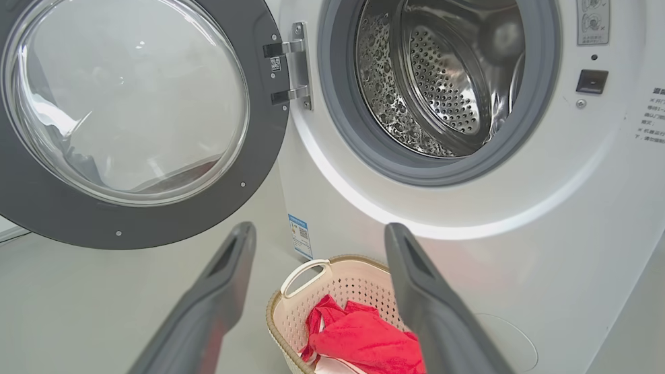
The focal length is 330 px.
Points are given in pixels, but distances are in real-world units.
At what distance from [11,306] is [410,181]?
1.02m

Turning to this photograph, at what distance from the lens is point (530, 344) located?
1.556 feet

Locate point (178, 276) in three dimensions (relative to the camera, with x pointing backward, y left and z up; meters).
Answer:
(-0.816, 0.410, -0.234)

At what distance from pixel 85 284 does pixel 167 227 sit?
21.11 inches

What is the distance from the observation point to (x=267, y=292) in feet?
2.45

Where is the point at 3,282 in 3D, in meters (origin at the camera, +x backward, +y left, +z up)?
(-0.824, 0.955, -0.269)

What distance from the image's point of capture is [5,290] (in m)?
0.79

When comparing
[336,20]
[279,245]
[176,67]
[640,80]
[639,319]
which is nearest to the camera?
[640,80]

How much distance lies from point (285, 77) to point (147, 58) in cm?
22.2

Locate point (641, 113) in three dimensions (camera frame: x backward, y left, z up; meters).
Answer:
(-0.315, -0.276, 0.066)

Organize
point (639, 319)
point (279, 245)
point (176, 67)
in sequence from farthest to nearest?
1. point (279, 245)
2. point (639, 319)
3. point (176, 67)

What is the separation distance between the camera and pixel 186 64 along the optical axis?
1.461 feet

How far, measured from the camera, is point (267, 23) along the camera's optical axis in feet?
1.77

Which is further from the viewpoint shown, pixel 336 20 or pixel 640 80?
pixel 336 20

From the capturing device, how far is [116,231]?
46.0 cm

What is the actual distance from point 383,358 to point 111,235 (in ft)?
1.48

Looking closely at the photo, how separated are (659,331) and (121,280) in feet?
3.98

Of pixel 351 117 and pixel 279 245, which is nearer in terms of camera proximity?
pixel 351 117

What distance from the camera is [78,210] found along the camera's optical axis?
16.57 inches

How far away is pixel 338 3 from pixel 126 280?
2.675 feet

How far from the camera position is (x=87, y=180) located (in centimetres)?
39.8

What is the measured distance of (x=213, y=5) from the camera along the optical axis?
471mm

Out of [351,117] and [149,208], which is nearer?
[149,208]
